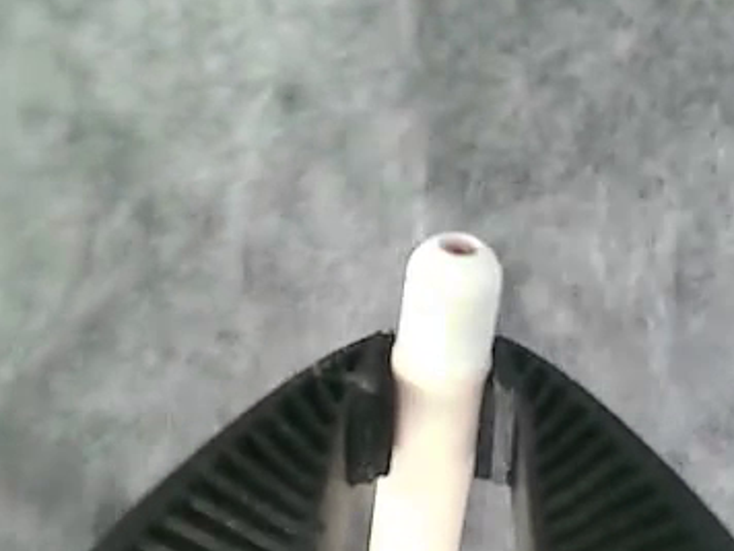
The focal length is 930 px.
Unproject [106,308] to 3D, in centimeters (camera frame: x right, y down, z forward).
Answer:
(-4.2, 0.5, 16.0)

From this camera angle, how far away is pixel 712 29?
12.3cm

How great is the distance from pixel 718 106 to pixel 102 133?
0.092m

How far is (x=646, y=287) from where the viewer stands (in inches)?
5.66

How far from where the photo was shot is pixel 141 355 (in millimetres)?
164

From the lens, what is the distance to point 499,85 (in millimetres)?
132

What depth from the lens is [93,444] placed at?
17.5 cm

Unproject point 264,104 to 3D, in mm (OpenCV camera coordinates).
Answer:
(-15, -25, 139)

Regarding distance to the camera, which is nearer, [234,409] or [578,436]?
[578,436]

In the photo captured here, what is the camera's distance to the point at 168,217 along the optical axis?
0.150m

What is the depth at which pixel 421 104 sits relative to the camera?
0.444 ft

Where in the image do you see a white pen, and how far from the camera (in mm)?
(446, 287), 120 mm

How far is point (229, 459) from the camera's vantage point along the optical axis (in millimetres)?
107

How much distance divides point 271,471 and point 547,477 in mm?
31

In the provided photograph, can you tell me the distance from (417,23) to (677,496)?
72 mm

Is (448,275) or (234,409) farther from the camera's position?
(234,409)
